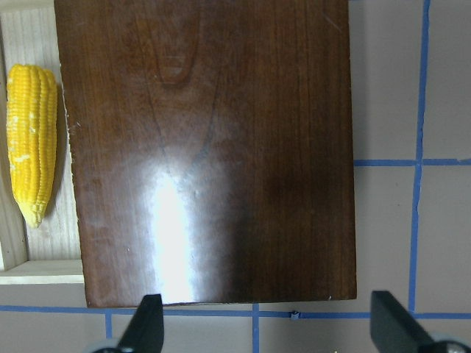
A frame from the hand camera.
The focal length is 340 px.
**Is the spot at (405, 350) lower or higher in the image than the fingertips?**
lower

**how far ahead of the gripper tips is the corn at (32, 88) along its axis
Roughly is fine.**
8 in

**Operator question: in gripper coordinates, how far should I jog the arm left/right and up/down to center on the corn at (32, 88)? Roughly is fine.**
left 9 in, up 5 in

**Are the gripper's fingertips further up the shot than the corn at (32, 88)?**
no

